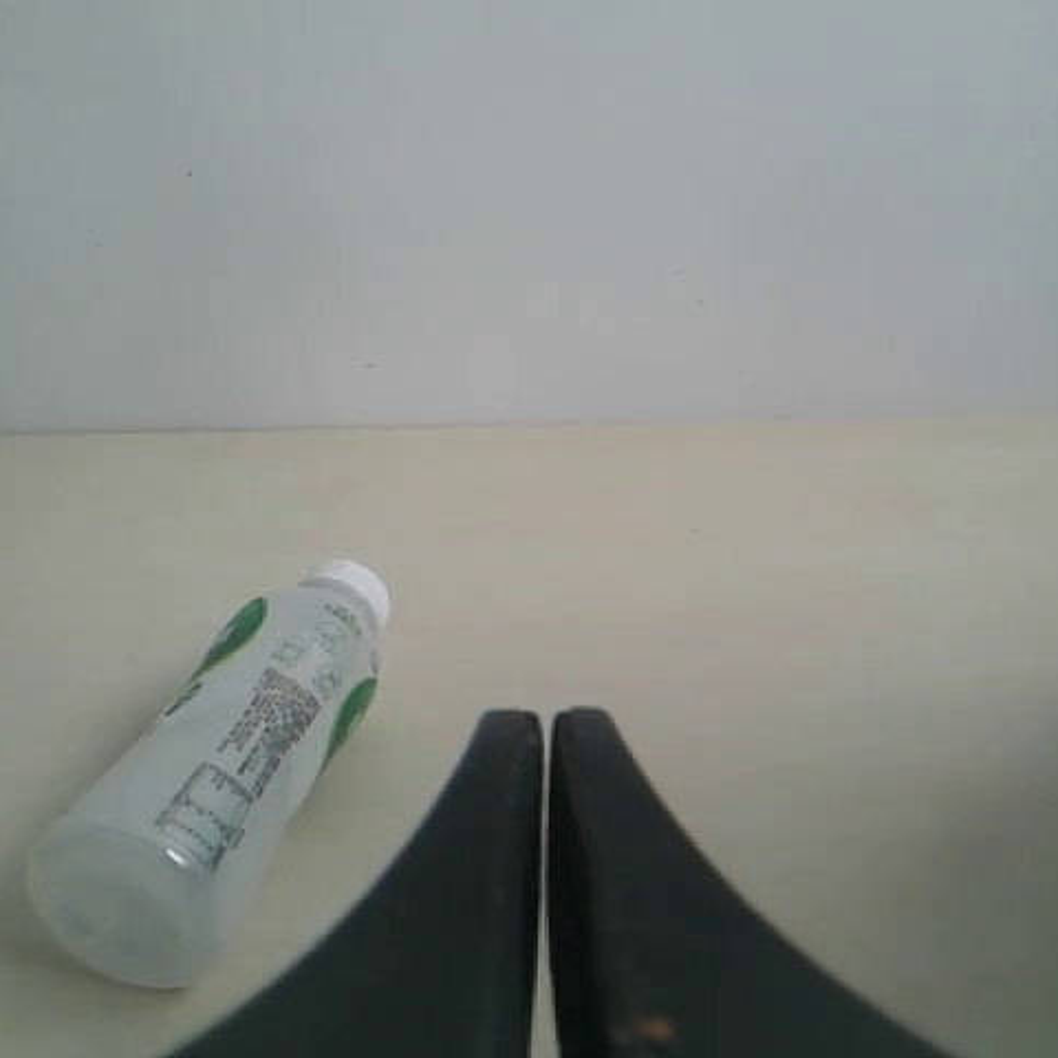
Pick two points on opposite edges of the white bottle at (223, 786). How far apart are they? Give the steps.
Real size ≈ 17.3 cm
Edges: (75, 955), (389, 598)
Size in the image = sqrt((389 - 75)^2 + (955 - 598)^2) = 475 px
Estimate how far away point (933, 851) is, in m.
0.379
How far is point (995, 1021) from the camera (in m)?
0.323
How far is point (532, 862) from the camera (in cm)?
9.4
